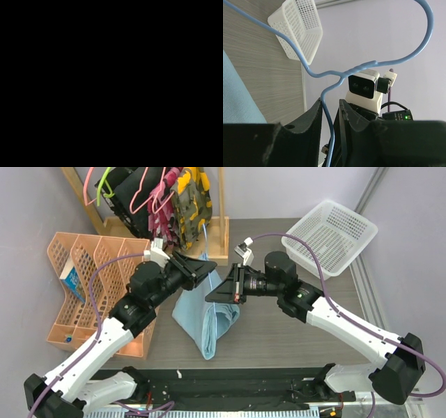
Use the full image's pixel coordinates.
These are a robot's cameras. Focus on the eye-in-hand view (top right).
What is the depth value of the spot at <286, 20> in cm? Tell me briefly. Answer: 47.7 cm.
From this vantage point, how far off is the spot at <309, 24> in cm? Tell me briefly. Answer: 81.2 cm.
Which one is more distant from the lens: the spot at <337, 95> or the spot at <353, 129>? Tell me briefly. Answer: The spot at <337, 95>, I'd say.
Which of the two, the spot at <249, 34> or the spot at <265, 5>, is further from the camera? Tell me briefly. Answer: The spot at <265, 5> is more distant.
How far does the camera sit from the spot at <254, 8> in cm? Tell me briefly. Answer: Looks like 47.3 cm.
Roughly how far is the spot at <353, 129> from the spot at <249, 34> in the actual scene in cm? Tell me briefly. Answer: I'd say 51.2 cm.
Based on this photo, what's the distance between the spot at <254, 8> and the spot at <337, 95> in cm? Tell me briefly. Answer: About 56.9 cm, straight-line.
